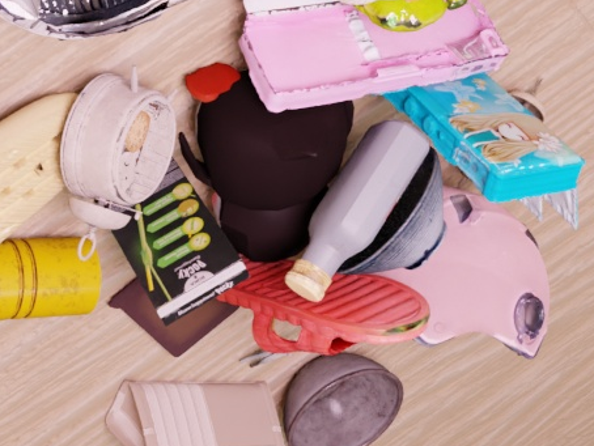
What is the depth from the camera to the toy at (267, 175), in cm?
104.4
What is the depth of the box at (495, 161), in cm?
105.8
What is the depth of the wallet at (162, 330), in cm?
117.5
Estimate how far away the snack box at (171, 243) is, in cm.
102.2
